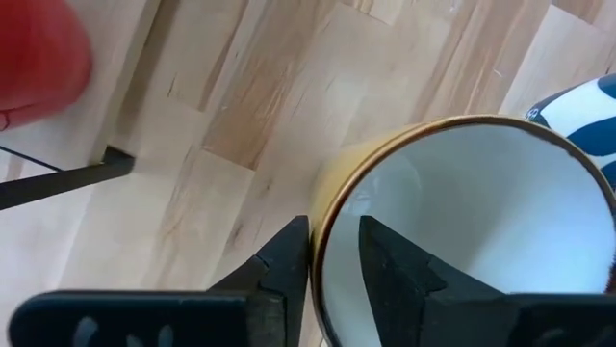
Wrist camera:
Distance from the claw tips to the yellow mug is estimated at 0.06 m.
